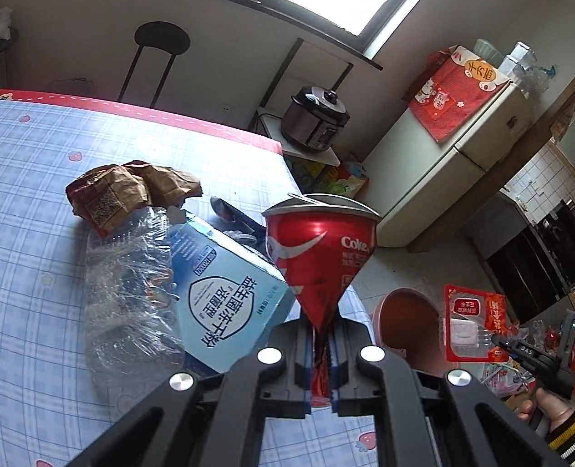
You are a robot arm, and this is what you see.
From the lens, the surface at <380, 73> is about 1409 mm away.
distance from the surface at <106, 269> to the surface at <281, 149> is roughly 461 mm
Taking the surface at <255, 252> as the reference, the surface at <281, 149> is farther away by 292 mm.
In terms of distance to the camera, between the surface at <418, 40> and the surface at <541, 241> the larger belongs to the surface at <541, 241>.
